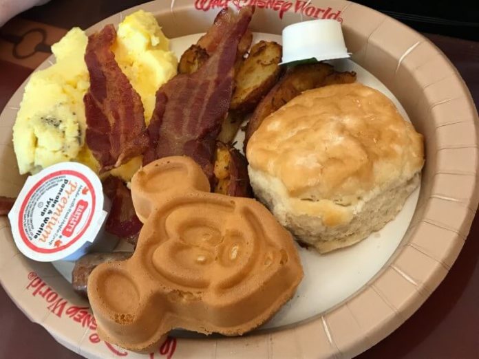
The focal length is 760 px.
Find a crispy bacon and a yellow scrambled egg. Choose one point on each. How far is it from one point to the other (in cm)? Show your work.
Crispy bacon: at (197, 103), depth ≈ 44.7 cm
Yellow scrambled egg: at (69, 84), depth ≈ 46.7 cm
Difference in the image plane ≈ 8.0 cm
Depth difference = 46.7 - 44.7 = 2.0 cm
Total distance = √(difference in the image plane² + depth difference²) = √(8.0² + 2.0²) = 8.2 cm
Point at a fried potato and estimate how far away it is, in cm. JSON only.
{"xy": [294, 89], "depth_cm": 45.0}
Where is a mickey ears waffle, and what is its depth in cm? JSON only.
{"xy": [193, 262], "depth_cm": 36.5}
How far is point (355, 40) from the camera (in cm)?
46.7
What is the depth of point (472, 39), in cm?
50.6
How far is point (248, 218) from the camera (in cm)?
37.2
